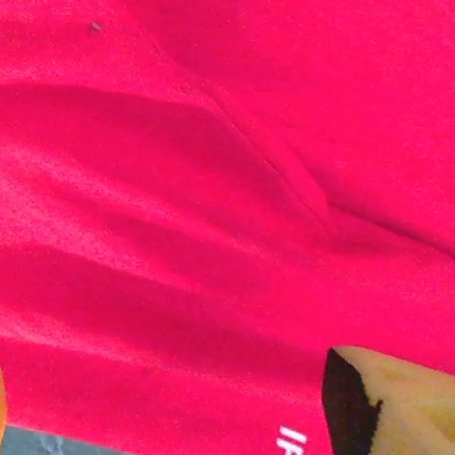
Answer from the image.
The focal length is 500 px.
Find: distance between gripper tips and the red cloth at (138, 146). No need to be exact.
Around 54 millimetres
